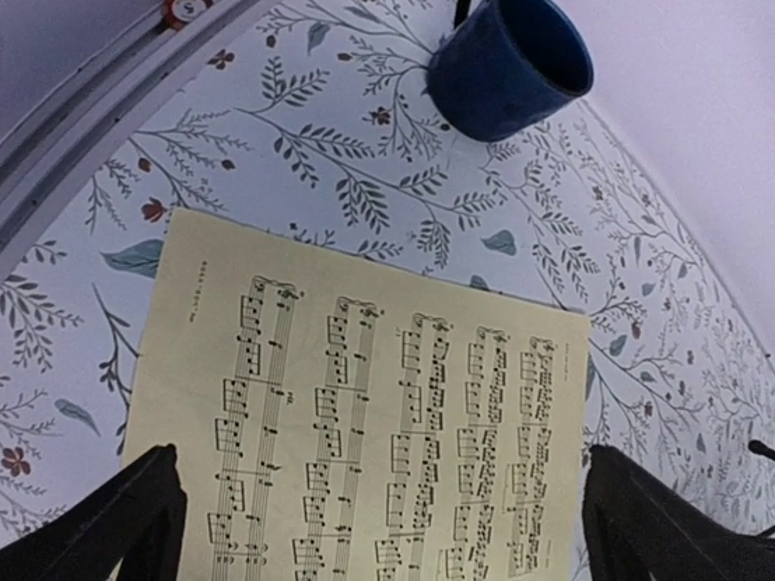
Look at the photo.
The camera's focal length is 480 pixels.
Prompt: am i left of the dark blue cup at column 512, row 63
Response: Yes

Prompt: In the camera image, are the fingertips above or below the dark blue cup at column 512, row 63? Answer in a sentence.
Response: In the camera image, the fingertips are below the dark blue cup at column 512, row 63.

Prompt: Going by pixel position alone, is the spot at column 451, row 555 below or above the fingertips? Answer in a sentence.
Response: The spot at column 451, row 555 appears below the fingertips in the picture.

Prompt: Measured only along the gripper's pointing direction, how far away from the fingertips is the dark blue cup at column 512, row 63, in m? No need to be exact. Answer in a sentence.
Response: The dark blue cup at column 512, row 63 lies ahead of the gripper tips, along the gripper axis, by 0.21 m.

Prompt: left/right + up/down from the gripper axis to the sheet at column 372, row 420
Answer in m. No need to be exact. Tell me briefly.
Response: The gripper should go 0.01 m left and 0.10 m down.

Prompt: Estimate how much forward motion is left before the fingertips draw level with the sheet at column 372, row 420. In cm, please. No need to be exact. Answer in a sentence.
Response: Measured along the approach axis, the fingertips are short of the sheet at column 372, row 420 by 11 cm.

